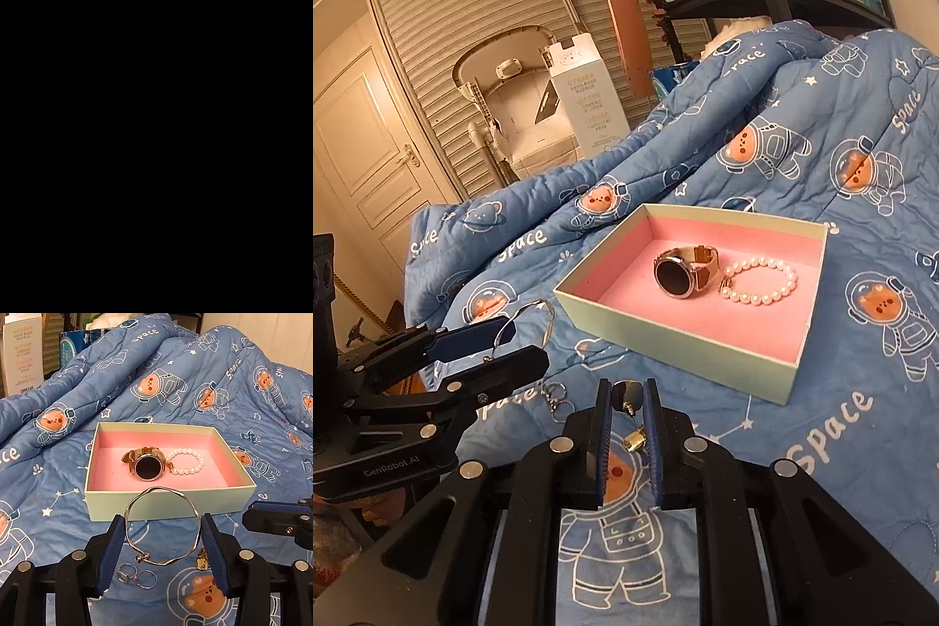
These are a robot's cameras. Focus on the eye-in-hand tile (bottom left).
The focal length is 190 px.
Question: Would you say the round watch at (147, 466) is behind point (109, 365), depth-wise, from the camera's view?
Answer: no

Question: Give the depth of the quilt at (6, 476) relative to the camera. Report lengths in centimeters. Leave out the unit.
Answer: 20.0

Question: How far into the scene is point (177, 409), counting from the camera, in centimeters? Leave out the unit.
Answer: 39.9

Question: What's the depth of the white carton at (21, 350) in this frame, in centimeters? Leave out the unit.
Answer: 34.9

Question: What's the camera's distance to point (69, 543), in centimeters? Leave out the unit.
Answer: 17.6

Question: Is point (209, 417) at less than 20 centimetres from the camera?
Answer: no

